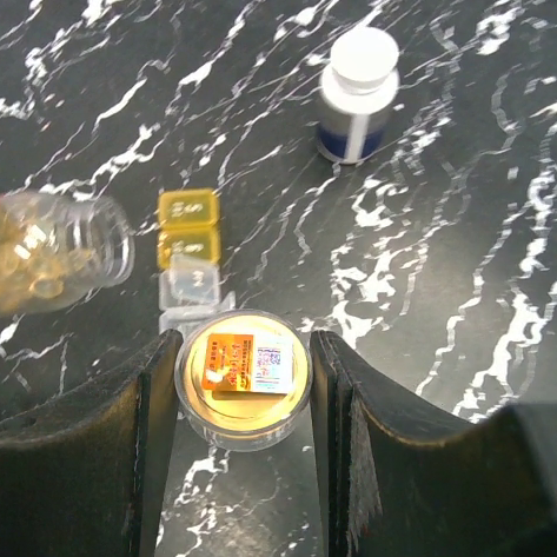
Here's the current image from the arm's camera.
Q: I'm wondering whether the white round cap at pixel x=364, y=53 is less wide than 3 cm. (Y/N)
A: N
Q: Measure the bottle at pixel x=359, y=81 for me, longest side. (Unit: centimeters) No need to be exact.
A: 9 cm
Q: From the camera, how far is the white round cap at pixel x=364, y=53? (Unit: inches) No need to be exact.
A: 11 in
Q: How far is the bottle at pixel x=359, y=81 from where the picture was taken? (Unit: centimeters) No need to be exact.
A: 28 cm
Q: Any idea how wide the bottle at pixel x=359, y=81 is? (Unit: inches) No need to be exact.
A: 2 in
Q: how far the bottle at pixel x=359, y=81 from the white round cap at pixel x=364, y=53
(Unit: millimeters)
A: 18 mm
